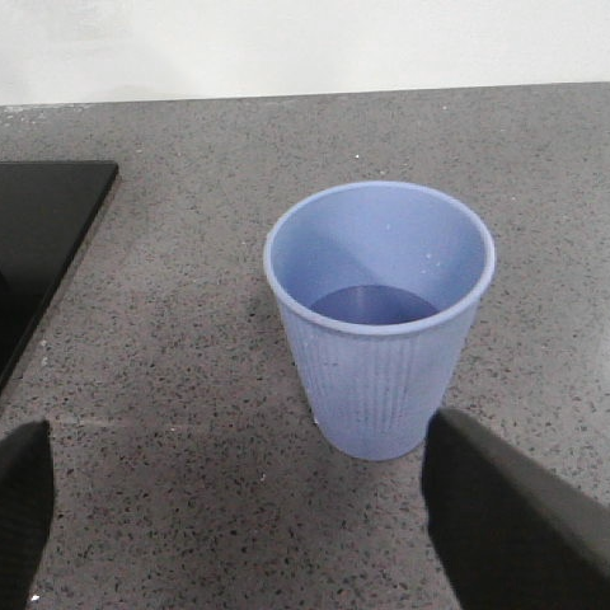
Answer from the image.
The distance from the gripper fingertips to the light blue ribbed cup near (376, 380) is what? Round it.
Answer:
0.12 meters
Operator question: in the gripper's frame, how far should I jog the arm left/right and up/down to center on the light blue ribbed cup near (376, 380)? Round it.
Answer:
0.05 meters right and 0.04 meters down
